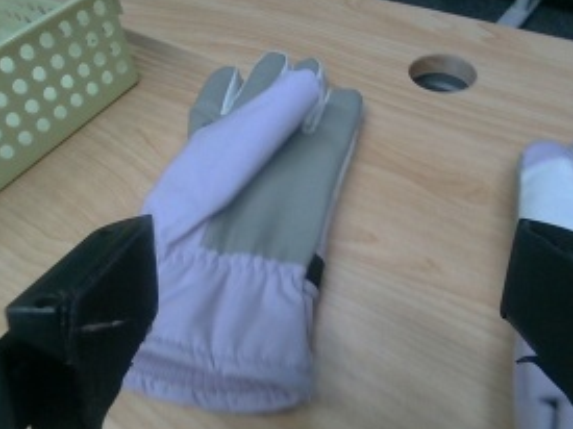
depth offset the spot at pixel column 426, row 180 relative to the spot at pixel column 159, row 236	5.1 centimeters
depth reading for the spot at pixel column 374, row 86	33.8 centimeters
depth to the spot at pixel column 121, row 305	7.9 centimeters
